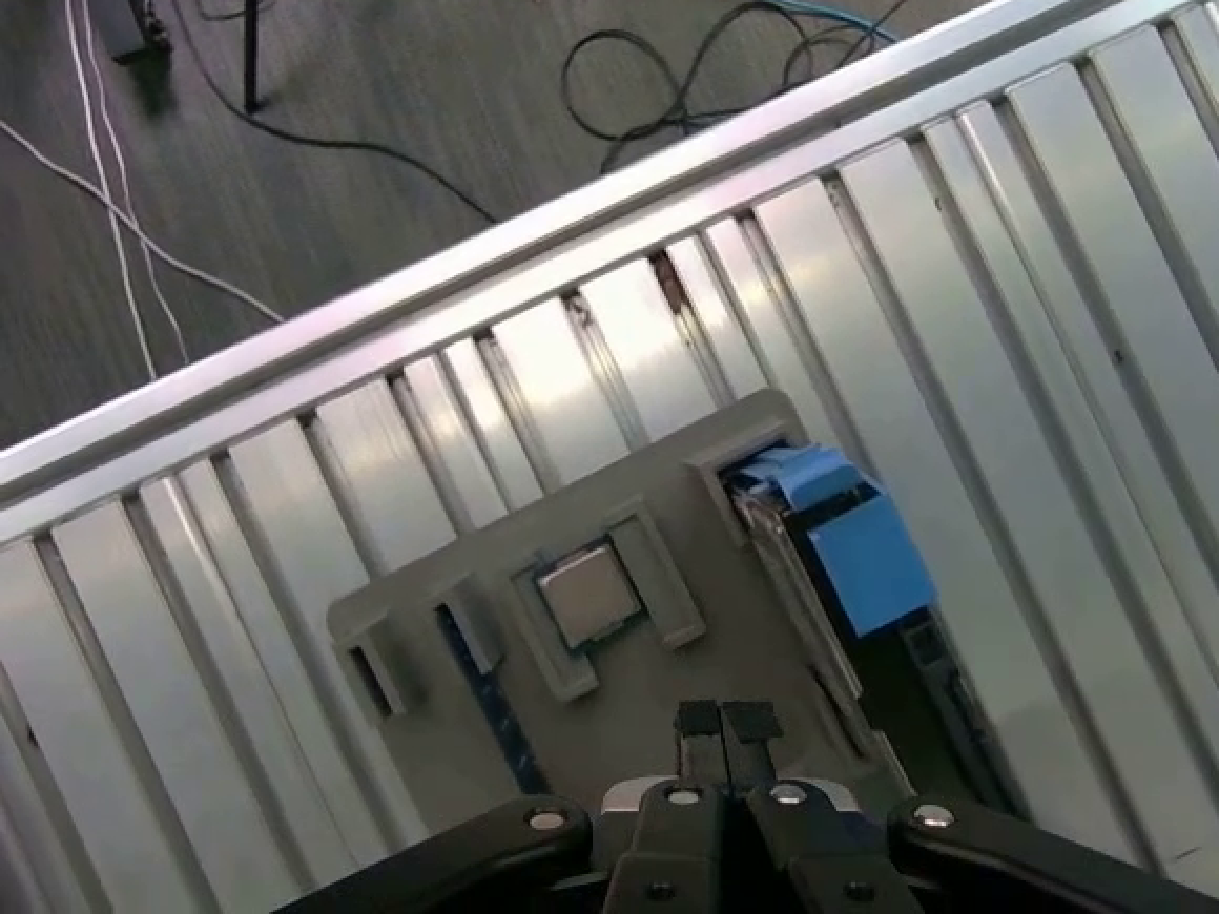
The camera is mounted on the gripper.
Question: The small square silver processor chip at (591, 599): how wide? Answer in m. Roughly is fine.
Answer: 0.03 meters.

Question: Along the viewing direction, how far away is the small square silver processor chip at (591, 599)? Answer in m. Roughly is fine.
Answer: 0.33 meters.

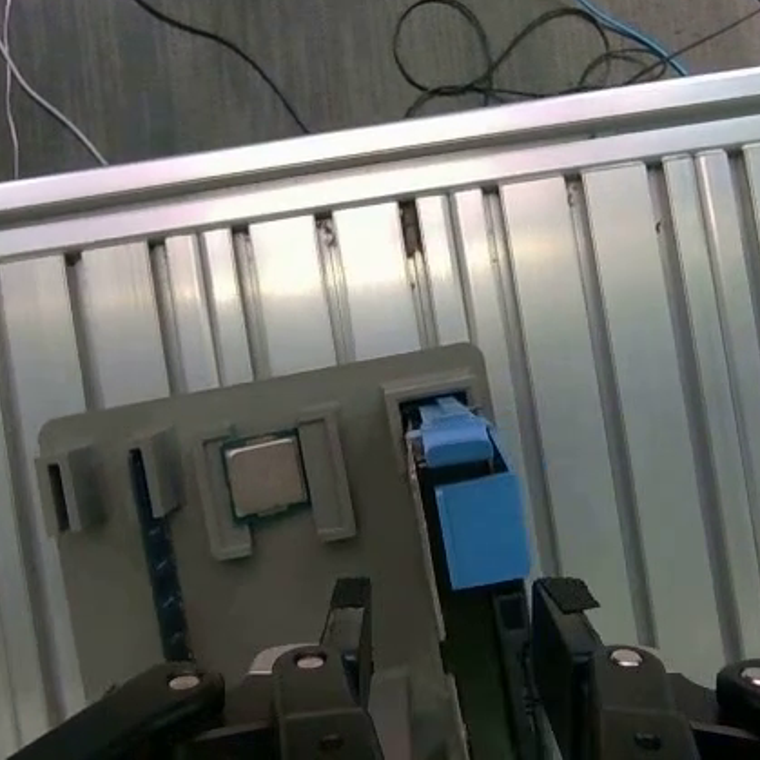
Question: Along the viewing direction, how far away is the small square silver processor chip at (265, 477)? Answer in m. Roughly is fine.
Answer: 0.32 meters.

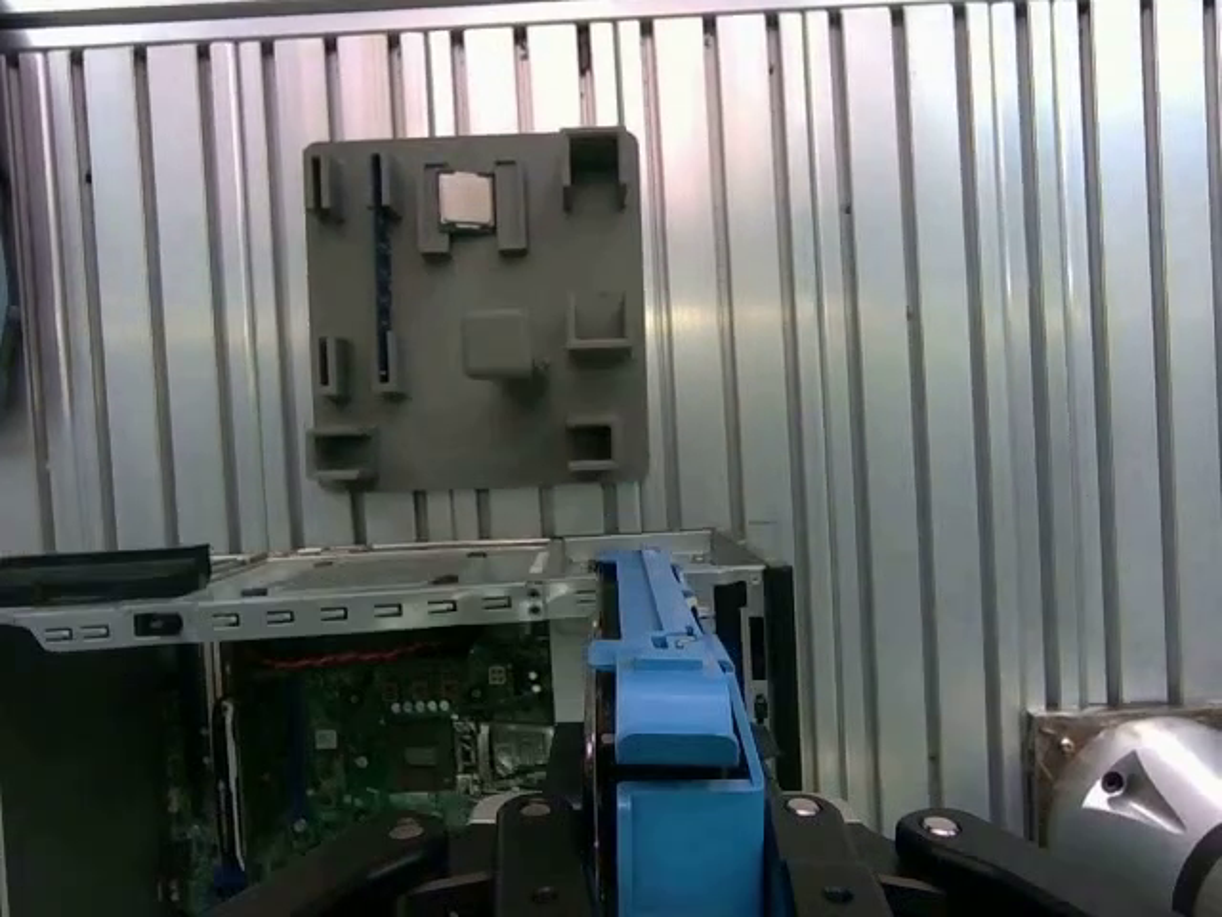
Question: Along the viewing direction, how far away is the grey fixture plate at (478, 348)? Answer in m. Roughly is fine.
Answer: 0.33 meters.

